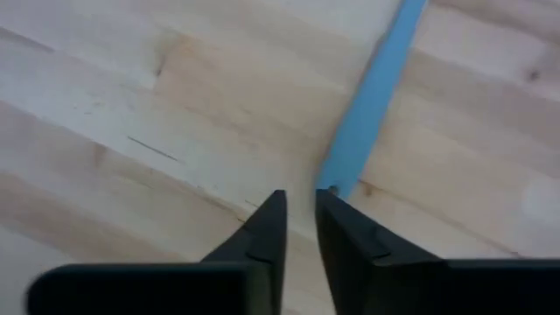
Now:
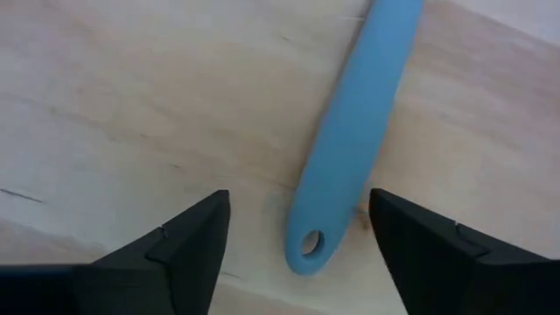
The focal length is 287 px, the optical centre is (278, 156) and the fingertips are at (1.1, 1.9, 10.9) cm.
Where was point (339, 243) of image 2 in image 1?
[347, 195]
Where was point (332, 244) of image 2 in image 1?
[343, 195]
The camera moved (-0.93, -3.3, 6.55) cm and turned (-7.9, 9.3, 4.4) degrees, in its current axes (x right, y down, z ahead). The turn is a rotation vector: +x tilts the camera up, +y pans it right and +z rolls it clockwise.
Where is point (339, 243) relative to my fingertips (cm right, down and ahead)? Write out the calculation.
Same point in image 1: (347, 195)
Lens distortion: small
Without the rotation = (347, 195) rotated by (7.9, -9.3, -4.4) degrees = (300, 151)
Disparity in y = 151 - 243 = -92 px
Pixels from centre = 151 - 156 = -5 px
Depth = (focal length * move down - pixels from centre * move ahead) / disparity = (287 * (-3.3) - (-5) * 6.55) / (-92) = (-947.1 - (-32.75)) / (-92) = -914.35 / (-92) = 9.9 cm
Right of the camera = (x - centre x) * depth / focal length = (339 - 278) * 9.9 / 287 = 2.1 cm
Down from the camera = (y - centre y) * depth / focal length = (243 - 156) * 9.9 / 287 = 3.0 cm
Offset = (right, down, depth) - fingertips = (2.1, 3.0, 9.9) - (1.1, 1.9, 10.9) = (1.0, 1.1, -1.0) cm
Is that point where the fingertips would close? yes
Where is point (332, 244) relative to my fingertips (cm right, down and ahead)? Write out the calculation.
Same point in image 1: (343, 195)
Lens distortion: small
Without the rotation = (343, 195) rotated by (7.9, -9.3, -4.4) degrees = (296, 152)
Disparity in y = 152 - 244 = -92 px
Pixels from centre = 152 - 156 = -4 px
Depth = (focal length * move down - pixels from centre * move ahead) / disparity = (287 * (-3.3) - (-4) * 6.55) / (-92) = (-947.1 - (-26.2)) / (-92) = -920.9 / (-92) = 10.0 cm
Right of the camera = (x - centre x) * depth / focal length = (332 - 278) * 10.0 / 287 = 1.9 cm
Down from the camera = (y - centre y) * depth / focal length = (244 - 156) * 10.0 / 287 = 3.1 cm
Offset = (right, down, depth) - fingertips = (1.9, 3.1, 10.0) - (1.1, 1.9, 10.9) = (0.8, 1.2, -0.9) cm
Is that point where the fingertips would close? yes
